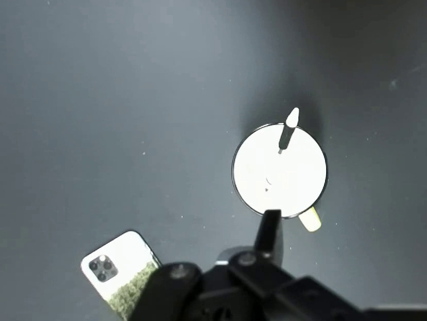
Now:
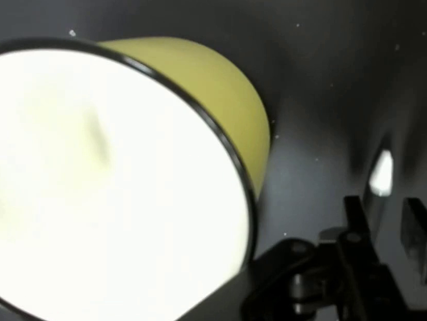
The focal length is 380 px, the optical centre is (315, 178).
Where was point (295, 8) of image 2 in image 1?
[330, 132]
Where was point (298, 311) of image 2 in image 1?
on the gripper
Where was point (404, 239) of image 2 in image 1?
on the gripper
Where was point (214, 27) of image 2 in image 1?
hidden
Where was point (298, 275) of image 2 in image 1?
on the gripper
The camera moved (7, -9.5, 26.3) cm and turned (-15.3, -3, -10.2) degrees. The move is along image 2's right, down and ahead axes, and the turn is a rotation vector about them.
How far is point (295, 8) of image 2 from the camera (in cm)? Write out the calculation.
Same point in image 1: (330, 132)
Lens distortion: small
Without the rotation = (330, 132) rotated by (15.3, 3, 10.2) degrees = (370, 29)
Disparity in x = 370 - 295 = 75 px
Pixels from centre = 370 - 315 = 55 px
Depth = (focal length * move right - pixels from centre * move ahead) / disparity = (380 * 7 - 55 * 26.3) / 75 = (2660 - 1446.5) / 75 = 1213.5 / 75 = 16.2 cm
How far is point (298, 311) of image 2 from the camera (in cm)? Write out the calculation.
Same point in image 1: it moves with the camera, so can't triangulate
Estimated depth ~ 12.1 cm
